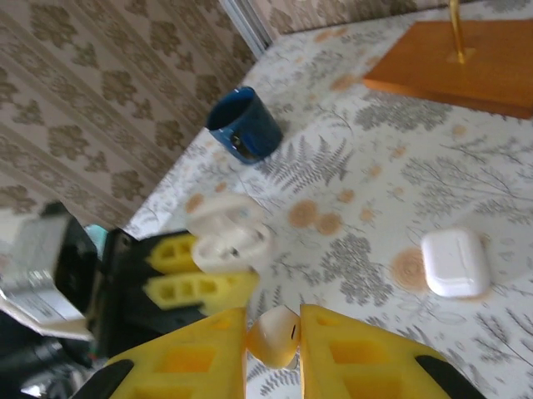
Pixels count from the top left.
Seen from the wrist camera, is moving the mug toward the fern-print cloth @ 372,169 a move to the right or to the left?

right

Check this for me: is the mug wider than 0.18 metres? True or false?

false

